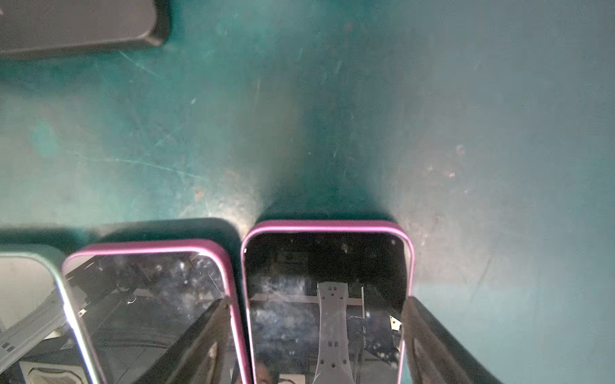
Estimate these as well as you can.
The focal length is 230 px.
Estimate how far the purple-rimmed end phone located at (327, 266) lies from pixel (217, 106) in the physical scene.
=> 0.075 meters
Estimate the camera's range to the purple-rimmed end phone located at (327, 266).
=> 0.098 meters
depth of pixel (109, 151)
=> 0.098 meters
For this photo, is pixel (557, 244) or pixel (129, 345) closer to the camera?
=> Pixel (557, 244)
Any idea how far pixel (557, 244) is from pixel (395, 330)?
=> 0.080 meters
